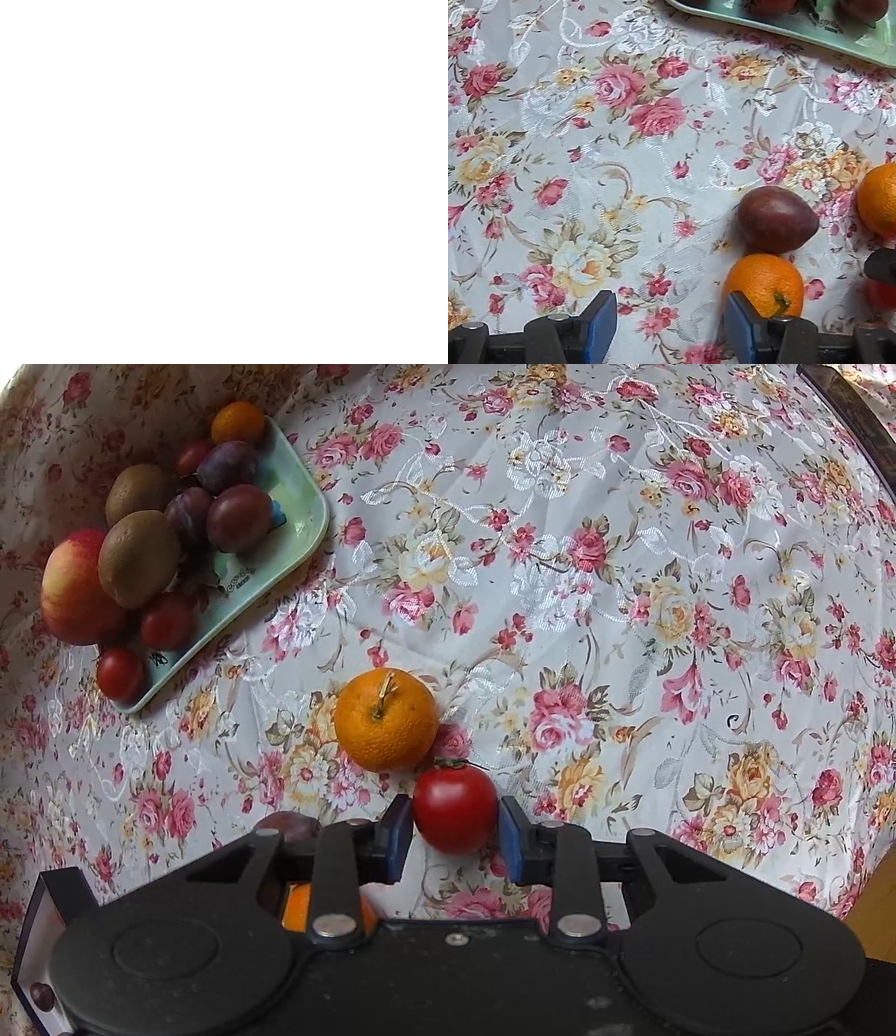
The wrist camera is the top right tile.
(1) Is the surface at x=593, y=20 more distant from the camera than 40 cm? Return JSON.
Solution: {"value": false}
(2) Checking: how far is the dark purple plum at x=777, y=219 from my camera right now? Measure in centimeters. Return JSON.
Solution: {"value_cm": 18.2}
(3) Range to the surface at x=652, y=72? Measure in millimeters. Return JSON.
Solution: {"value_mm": 218}
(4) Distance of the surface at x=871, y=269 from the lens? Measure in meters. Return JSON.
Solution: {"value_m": 0.174}
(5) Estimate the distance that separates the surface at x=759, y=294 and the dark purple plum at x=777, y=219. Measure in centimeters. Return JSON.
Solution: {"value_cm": 3.7}
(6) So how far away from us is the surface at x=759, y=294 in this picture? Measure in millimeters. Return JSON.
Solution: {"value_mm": 171}
